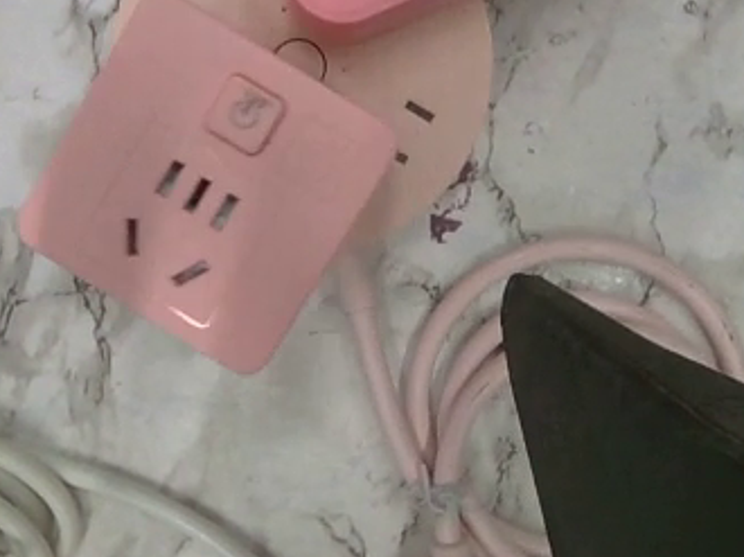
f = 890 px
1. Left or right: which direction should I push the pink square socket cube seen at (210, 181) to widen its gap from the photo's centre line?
left
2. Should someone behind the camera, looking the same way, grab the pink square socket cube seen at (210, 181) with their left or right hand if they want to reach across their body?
right
